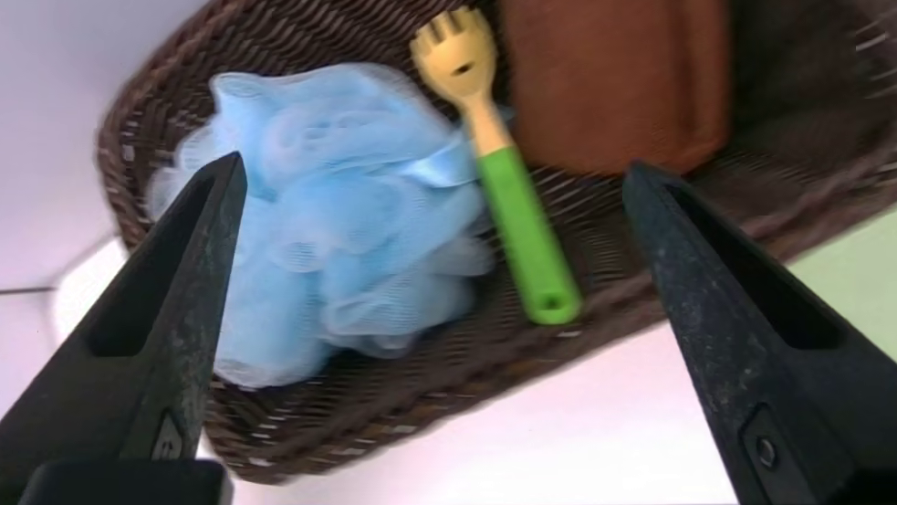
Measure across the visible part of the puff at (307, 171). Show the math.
Actual size ≈ 11.8 cm
Opposite edges: (283, 75), (352, 349)
Size in the image = √((352 - 283)² + (349 - 75)²) = 283 px
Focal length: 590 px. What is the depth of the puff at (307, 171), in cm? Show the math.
Distance from the camera = focal length × actual size / size in the image = 590 × 11.8 / 283 = 24.6 cm
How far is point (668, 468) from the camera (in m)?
0.26
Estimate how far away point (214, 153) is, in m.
0.24
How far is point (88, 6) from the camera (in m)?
0.25
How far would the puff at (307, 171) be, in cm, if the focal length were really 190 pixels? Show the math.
Distance from the camera = focal length × actual size / size in the image = 190 × 11.8 / 283 = 7.9 cm
